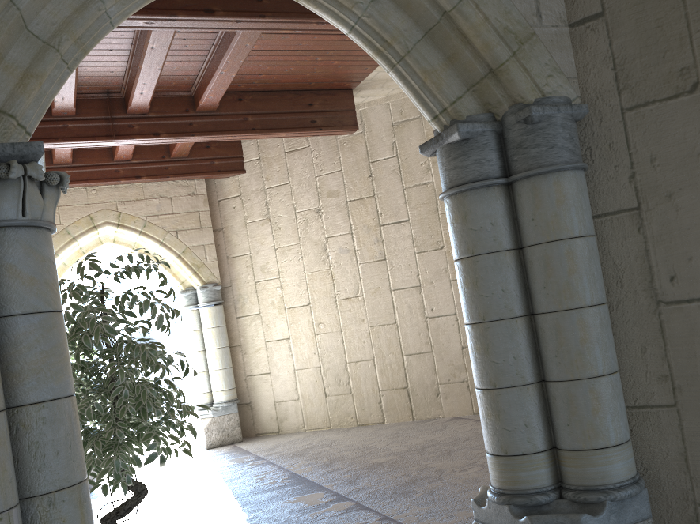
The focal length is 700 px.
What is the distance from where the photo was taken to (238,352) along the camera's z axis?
7897 millimetres

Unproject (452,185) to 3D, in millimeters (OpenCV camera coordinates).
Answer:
(358, -268, 2474)

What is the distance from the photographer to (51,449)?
1.79 m

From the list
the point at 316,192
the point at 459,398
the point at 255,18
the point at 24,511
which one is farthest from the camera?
the point at 316,192

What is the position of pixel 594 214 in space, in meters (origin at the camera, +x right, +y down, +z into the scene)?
(0.87, -0.17, 2.49)

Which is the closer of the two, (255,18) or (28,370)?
(28,370)

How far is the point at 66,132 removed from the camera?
19.0 feet

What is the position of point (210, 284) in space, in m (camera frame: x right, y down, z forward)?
(-1.53, 0.24, 7.67)

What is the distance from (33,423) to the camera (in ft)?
5.81

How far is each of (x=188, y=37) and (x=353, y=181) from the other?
8.82 ft

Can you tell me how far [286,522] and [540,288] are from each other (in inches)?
99.1

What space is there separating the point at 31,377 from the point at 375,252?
18.5 feet

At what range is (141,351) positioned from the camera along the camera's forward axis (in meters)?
2.98

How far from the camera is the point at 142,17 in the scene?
3870mm

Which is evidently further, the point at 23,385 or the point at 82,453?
the point at 82,453

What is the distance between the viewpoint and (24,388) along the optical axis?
178 cm

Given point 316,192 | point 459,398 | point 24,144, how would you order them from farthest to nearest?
point 316,192
point 459,398
point 24,144

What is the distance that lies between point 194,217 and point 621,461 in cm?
617

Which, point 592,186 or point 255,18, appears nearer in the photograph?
point 592,186

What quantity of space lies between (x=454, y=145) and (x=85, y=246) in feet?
19.3

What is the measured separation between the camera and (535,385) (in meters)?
2.37

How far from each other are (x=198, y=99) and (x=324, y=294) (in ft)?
8.13

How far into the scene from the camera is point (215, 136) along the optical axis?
20.6 feet
